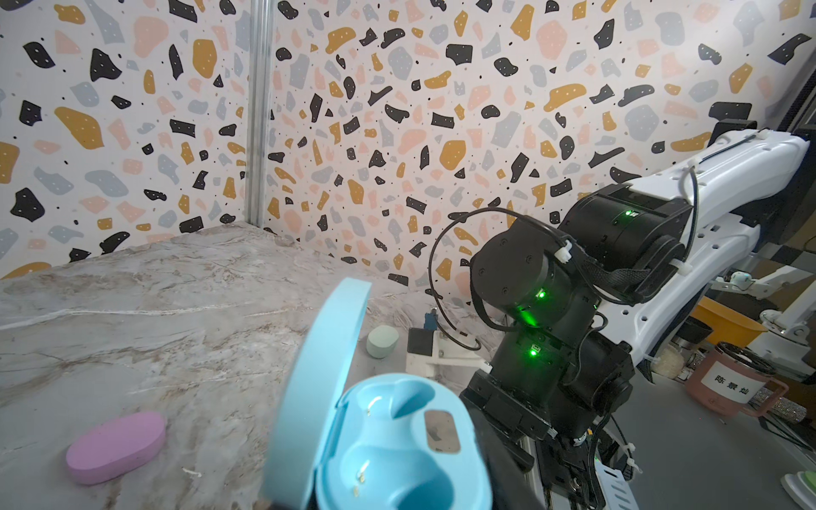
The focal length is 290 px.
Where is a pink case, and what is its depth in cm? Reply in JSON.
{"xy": [123, 443], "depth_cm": 23.8}
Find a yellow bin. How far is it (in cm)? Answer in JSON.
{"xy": [735, 328], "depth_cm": 63.9}
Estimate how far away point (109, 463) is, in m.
0.224
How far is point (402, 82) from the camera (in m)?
0.630
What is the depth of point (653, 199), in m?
0.241
